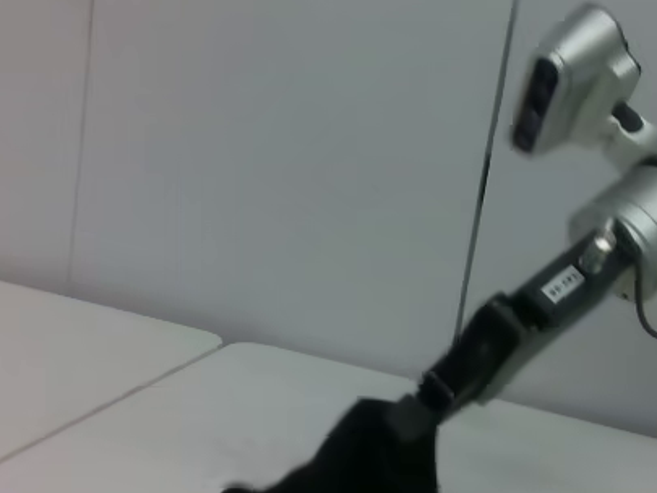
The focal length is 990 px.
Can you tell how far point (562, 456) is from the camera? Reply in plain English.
About 72.8 cm.
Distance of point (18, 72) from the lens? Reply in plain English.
It's 94.7 cm away.
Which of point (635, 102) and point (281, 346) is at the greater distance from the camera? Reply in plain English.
Point (281, 346) is farther.
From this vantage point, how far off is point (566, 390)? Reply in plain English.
Roughly 83.1 cm.
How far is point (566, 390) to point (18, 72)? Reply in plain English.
Somewhere around 58.2 cm.
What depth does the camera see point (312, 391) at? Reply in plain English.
Close to 79.0 cm.
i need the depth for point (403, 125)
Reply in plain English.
Depth: 84.3 cm.
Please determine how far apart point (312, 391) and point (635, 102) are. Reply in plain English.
Roughly 34.3 cm.
